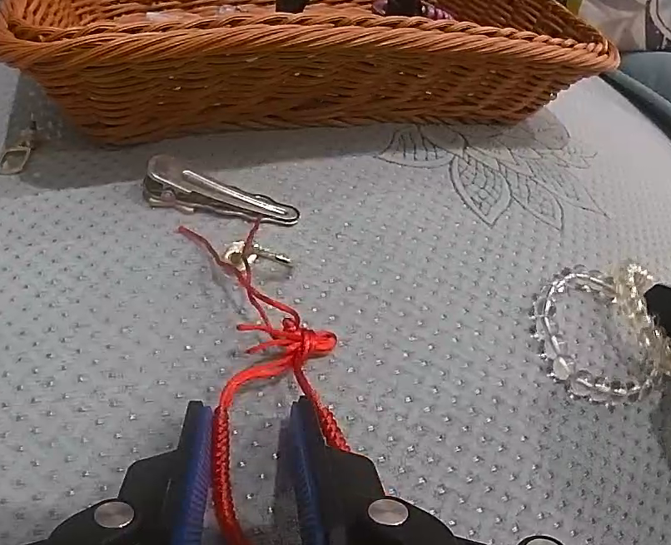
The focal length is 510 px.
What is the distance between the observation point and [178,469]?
8.6 centimetres

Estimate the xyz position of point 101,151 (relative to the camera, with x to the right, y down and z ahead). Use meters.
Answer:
(-0.093, -0.050, 0.188)

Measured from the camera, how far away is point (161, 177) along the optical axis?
165mm

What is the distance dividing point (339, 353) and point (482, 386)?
44mm

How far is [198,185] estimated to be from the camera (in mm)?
171

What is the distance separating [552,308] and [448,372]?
2.14 inches

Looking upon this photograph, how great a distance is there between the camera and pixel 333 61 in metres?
0.18

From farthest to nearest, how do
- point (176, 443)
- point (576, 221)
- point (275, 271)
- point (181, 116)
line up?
point (576, 221) → point (181, 116) → point (275, 271) → point (176, 443)

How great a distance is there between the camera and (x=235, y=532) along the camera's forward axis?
0.344 feet

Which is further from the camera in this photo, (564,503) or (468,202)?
(468,202)

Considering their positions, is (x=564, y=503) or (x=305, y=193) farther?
(x=305, y=193)

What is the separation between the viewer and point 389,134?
0.23m

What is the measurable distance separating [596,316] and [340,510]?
0.14m

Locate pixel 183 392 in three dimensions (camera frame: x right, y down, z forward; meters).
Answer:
(-0.039, 0.031, 0.127)

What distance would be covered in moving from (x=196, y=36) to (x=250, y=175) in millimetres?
63

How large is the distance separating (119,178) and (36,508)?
124 mm

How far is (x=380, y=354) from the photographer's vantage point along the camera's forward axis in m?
0.15

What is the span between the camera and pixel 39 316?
0.436ft

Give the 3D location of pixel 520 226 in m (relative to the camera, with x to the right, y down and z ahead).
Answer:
(0.076, -0.019, 0.200)

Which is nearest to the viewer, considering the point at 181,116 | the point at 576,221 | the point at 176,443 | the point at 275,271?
the point at 176,443

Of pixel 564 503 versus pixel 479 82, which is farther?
pixel 479 82

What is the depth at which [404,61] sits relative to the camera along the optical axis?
18.9 cm
